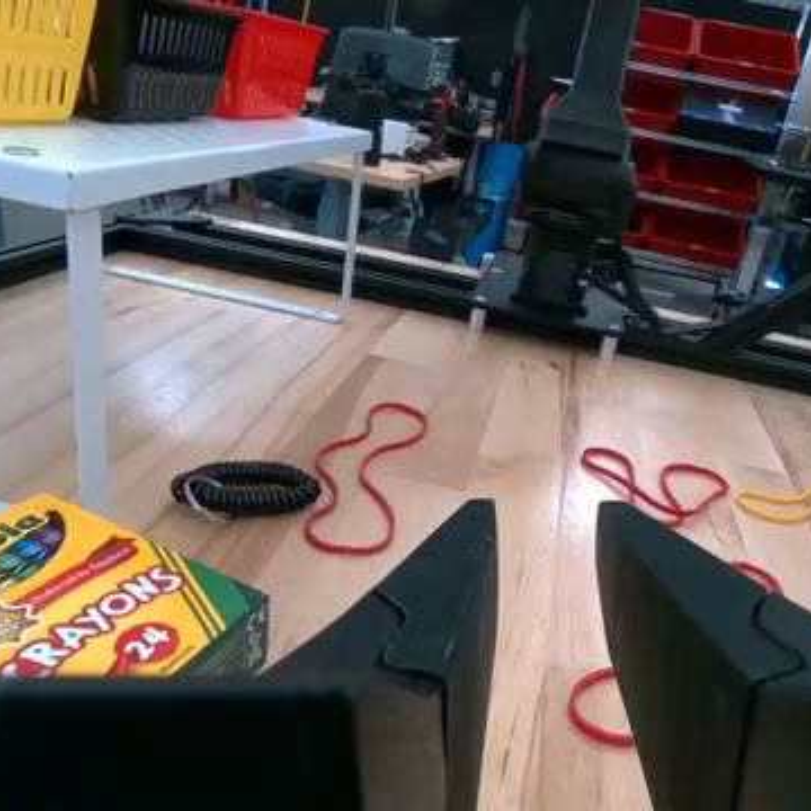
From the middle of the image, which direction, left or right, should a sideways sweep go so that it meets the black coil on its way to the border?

Left.

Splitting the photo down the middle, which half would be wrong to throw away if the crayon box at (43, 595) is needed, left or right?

Left.

